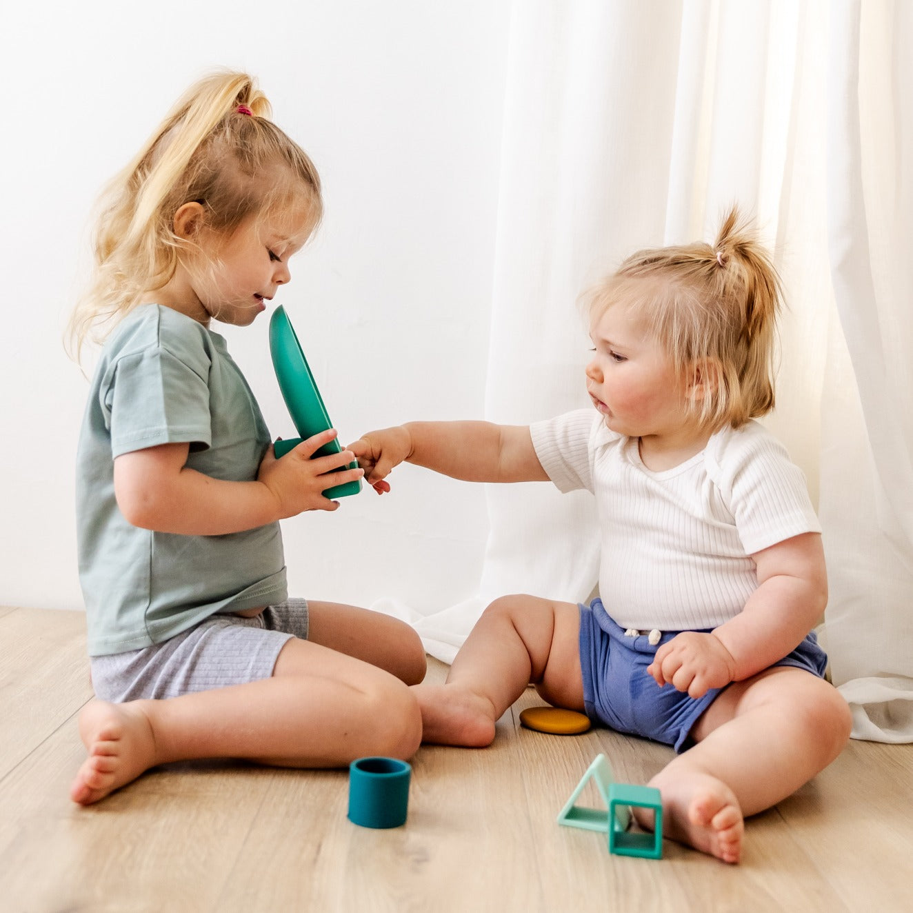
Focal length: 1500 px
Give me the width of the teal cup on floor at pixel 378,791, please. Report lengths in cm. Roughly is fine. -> around 6 centimetres
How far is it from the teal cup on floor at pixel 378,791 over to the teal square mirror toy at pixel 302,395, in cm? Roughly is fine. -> around 43 centimetres
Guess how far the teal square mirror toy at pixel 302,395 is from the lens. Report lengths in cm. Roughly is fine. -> around 149 centimetres
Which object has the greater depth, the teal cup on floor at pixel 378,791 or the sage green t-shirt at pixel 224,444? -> the sage green t-shirt
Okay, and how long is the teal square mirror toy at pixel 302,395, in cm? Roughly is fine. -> around 19 centimetres
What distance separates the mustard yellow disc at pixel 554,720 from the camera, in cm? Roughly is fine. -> around 155 centimetres
